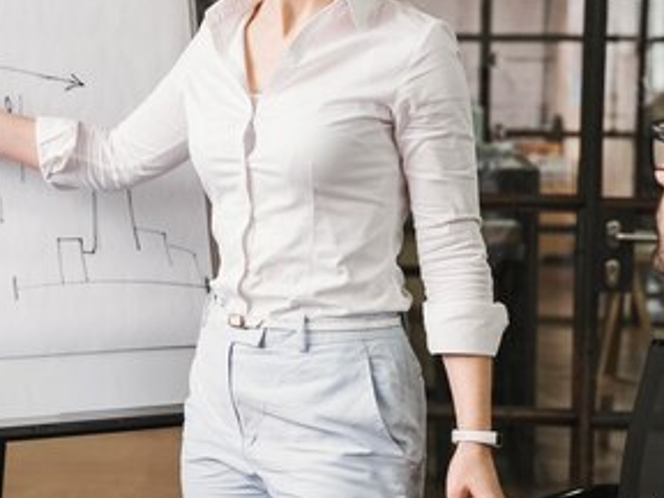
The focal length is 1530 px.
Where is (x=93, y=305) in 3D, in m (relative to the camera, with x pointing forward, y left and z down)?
(2.26, 0.35, 0.08)

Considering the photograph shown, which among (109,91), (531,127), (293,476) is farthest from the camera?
(531,127)

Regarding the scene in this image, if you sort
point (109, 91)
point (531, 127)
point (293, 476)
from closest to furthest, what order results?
point (293, 476), point (109, 91), point (531, 127)

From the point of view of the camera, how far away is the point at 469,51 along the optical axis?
130 inches

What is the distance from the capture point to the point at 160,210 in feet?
7.51

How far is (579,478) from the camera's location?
11.1 ft

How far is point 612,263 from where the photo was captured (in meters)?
3.33

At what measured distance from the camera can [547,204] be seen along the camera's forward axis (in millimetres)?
3320

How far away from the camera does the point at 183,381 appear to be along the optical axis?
232cm

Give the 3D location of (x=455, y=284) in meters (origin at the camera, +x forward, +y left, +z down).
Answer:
(1.94, -0.15, 0.04)

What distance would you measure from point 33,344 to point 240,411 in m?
0.44

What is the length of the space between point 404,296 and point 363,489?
10.0 inches

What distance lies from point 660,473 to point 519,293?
1.06 metres

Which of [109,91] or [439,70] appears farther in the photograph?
[109,91]

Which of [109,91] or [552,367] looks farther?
[552,367]

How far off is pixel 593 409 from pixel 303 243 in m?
1.61

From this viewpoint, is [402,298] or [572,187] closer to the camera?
[402,298]

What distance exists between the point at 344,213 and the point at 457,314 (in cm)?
19

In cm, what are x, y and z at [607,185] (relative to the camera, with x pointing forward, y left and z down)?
(332, -58, -13)

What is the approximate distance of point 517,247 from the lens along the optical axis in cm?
333

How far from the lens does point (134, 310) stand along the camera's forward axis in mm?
2281

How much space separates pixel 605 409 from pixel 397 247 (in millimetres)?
1537

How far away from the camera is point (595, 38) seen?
3.26 m
